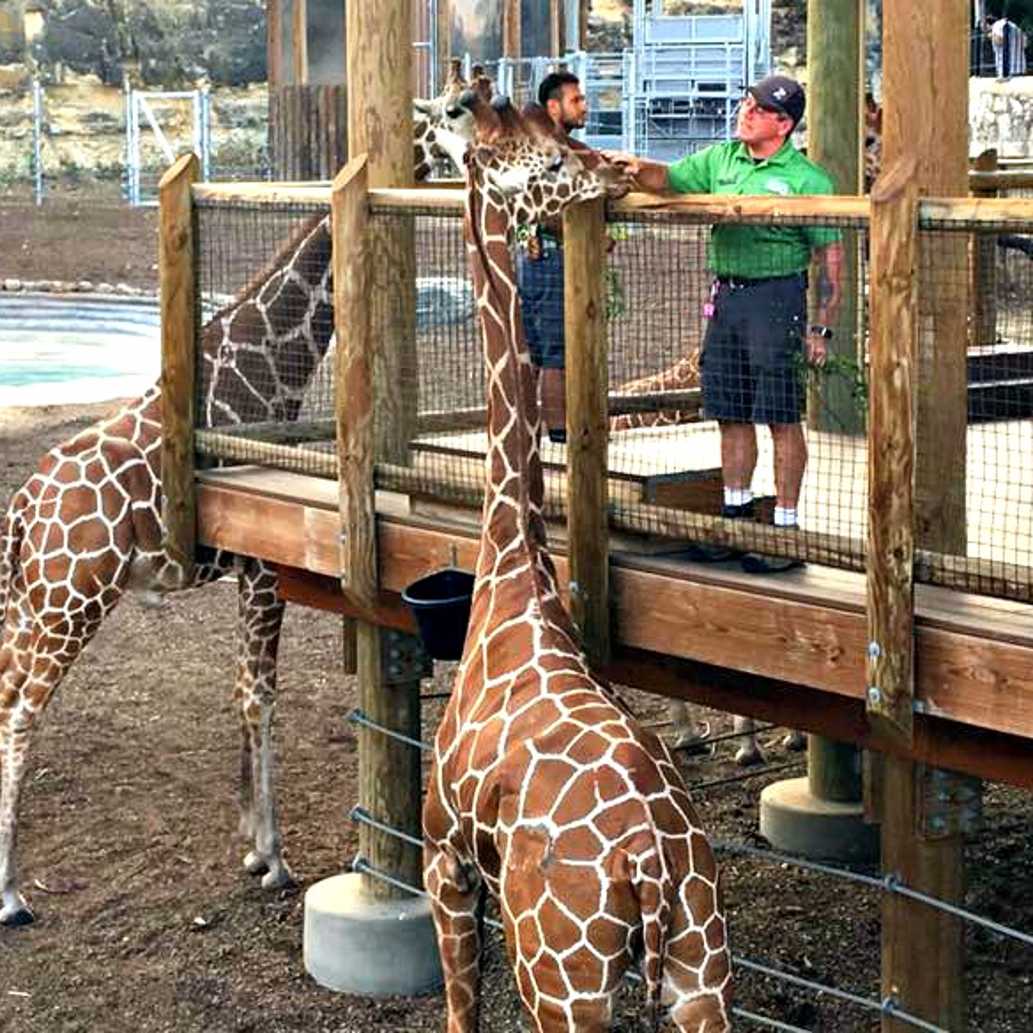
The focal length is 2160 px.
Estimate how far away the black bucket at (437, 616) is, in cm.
542.6
